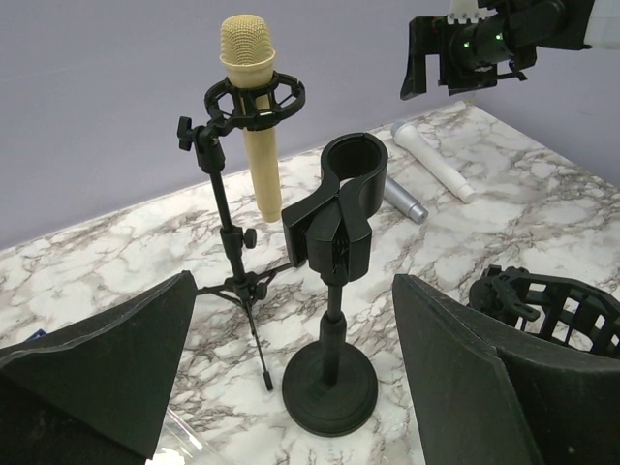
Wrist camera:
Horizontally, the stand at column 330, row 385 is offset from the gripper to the right.
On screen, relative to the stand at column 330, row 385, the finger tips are higher.
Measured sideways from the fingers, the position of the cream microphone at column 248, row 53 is 0.05 m left.
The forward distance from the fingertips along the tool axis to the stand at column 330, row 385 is 0.06 m.
